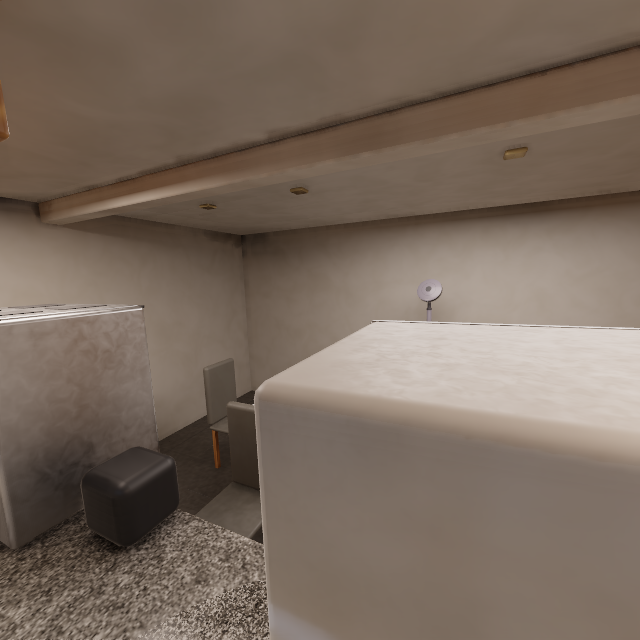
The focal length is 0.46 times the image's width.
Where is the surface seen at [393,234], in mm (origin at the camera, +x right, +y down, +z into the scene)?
(953, -1109, 3975)

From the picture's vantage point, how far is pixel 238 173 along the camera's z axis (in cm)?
171.7

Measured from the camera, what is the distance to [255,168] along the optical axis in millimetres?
1666

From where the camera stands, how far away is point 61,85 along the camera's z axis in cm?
110.4

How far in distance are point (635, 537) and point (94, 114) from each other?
1.94m

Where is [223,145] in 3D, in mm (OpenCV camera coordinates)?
(-518, -936, 1644)

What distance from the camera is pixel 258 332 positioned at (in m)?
5.14

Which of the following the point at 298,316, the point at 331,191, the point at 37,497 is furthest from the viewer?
the point at 298,316

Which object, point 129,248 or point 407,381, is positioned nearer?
point 407,381

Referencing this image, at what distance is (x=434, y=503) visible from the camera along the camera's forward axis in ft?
1.20

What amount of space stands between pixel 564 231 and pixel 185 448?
4820 mm

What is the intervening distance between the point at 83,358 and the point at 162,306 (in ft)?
8.61

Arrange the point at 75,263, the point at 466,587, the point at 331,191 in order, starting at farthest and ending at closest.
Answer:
the point at 75,263
the point at 331,191
the point at 466,587

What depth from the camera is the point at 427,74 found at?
3.652 feet

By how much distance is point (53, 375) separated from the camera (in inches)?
48.24

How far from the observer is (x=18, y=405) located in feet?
3.71

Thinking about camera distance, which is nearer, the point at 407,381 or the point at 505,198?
the point at 407,381

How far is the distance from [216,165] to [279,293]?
3114mm

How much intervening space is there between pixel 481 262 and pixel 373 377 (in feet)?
12.09

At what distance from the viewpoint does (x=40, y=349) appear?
1185 millimetres

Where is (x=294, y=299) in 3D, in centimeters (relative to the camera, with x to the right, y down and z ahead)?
(-39.5, -31.8, 475.0)

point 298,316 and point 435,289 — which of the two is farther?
point 298,316

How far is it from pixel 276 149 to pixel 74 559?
1.93 m
